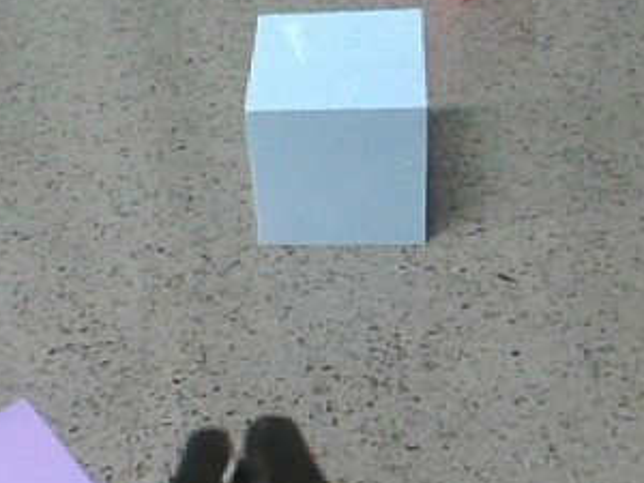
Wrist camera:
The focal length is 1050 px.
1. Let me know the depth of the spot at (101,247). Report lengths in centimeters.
38.6
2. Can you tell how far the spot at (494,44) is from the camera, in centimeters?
47.2
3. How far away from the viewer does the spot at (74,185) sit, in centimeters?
41.4
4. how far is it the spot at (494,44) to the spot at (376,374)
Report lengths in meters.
0.195
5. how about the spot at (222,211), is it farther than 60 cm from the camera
no
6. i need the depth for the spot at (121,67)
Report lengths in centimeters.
47.4
